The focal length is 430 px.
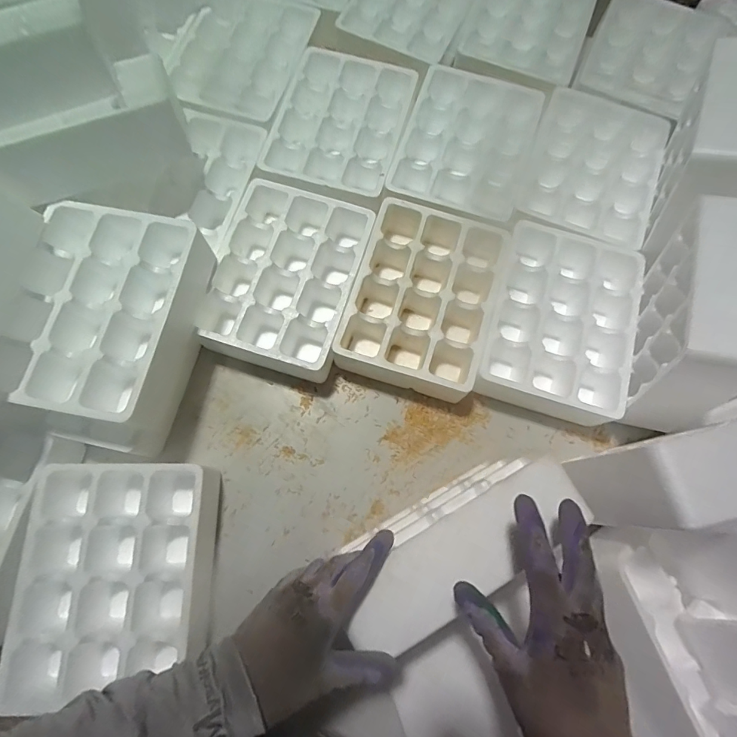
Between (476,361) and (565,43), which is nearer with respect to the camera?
(476,361)

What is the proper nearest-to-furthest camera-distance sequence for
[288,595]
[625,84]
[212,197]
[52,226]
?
[288,595] → [52,226] → [212,197] → [625,84]

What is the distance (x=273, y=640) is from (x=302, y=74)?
28.84 inches

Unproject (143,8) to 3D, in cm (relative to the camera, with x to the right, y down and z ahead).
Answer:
(-32.8, -52.6, 63.4)

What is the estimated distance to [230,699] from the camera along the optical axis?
285 mm

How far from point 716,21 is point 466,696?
1068 millimetres

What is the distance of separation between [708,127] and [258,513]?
67.4 centimetres

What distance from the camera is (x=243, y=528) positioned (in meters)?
0.55

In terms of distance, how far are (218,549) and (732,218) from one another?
65.2 cm

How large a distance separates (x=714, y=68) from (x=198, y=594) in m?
0.84

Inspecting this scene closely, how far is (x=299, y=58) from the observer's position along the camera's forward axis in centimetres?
66.7

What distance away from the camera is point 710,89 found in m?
0.47

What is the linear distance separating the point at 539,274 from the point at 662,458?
31.5cm

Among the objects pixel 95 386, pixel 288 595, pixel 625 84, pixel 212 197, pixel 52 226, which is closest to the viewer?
pixel 288 595

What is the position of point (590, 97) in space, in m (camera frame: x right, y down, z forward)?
(0.347, -0.423, 0.677)

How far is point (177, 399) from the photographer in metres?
0.58

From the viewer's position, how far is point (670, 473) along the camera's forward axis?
35.1 cm

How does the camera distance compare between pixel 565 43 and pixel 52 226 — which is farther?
pixel 565 43

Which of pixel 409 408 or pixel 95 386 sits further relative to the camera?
pixel 409 408

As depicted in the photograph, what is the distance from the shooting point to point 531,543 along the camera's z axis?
0.998 feet

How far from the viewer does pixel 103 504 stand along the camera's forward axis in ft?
1.72

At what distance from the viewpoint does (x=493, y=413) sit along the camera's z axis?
0.60m

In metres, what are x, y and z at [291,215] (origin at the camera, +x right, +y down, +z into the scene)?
(-0.110, -0.219, 0.622)
